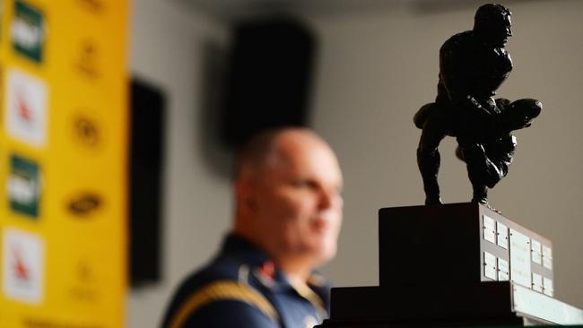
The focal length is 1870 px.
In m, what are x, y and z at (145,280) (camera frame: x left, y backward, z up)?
(0.54, -6.94, -0.43)

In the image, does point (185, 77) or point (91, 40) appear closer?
point (91, 40)

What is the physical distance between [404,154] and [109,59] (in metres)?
4.02

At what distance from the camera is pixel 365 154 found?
3.38 meters

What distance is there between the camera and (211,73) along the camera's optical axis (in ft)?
27.4

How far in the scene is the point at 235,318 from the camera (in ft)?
13.6

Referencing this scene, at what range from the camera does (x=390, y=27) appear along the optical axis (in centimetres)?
795

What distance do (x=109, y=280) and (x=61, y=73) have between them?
670 mm

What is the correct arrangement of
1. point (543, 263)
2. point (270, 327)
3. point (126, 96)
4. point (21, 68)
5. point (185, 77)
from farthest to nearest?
point (185, 77), point (126, 96), point (21, 68), point (270, 327), point (543, 263)

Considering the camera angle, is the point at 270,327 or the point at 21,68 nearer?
the point at 270,327

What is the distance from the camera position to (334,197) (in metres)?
4.87

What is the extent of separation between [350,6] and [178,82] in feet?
2.82

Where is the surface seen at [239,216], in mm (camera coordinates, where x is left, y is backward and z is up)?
(145, -5255, -147)

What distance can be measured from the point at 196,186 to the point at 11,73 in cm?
279

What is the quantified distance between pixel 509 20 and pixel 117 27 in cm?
451

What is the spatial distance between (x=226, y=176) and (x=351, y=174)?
200 inches

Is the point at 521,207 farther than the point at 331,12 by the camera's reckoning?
No

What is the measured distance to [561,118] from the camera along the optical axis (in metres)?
1.83

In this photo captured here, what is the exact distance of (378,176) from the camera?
2.04 meters

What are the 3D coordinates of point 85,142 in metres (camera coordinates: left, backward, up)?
(0.63, -5.74, 0.07)

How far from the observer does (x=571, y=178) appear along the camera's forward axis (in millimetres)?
1786

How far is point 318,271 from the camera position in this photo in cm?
538

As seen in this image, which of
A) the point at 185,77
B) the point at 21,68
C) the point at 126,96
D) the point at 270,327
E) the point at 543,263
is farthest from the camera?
the point at 185,77
